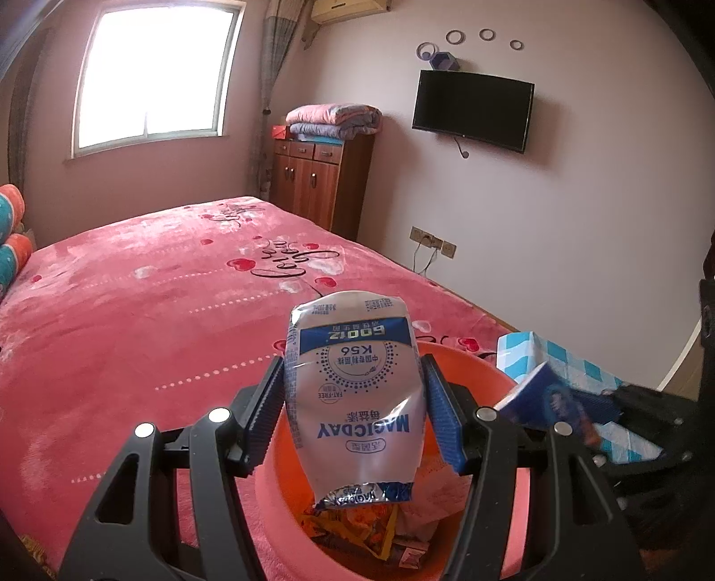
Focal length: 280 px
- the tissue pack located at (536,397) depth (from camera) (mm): 108
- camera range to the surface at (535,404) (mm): 105
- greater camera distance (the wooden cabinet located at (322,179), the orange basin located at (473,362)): wooden cabinet
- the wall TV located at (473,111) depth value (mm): 1179
